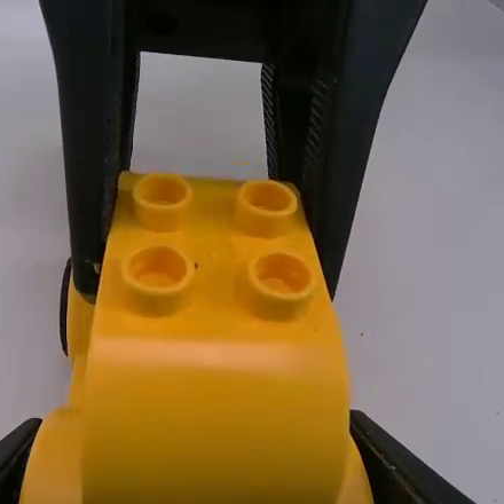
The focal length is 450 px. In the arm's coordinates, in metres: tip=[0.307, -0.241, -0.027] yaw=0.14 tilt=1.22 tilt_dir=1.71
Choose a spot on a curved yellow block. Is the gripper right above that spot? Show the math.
Curved yellow block: at (218, 401)
Spot straight below the gripper: (188, 441)
Error right in the picture ≈ 0.003 m
Error up in the picture ≈ -0.013 m (measured in the arm's xy plane; from this camera angle, the point appears above the landing spot)
Picture right, in the arm's axes = (cos(yaw), sin(yaw)) = (cos(0.14), sin(0.14)) = (0.990, 0.140)
Picture up, in the arm's axes = (-sin(yaw), cos(yaw)) = (-0.140, 0.990)
Move = error right × picture right + error up × picture up = 0.003 × (0.990, 0.140) + (-0.013) × (-0.140, 0.990) = (0.005, -0.012) m
Goal = tip + move = (0.307, -0.241) + (0.005, -0.012) = (0.312, -0.253) m
Distance to move = √(0.005² + (-0.012)²) = 0.013 m
Lined up (within 0.02 m)? 0.013 < 0.02, so yes
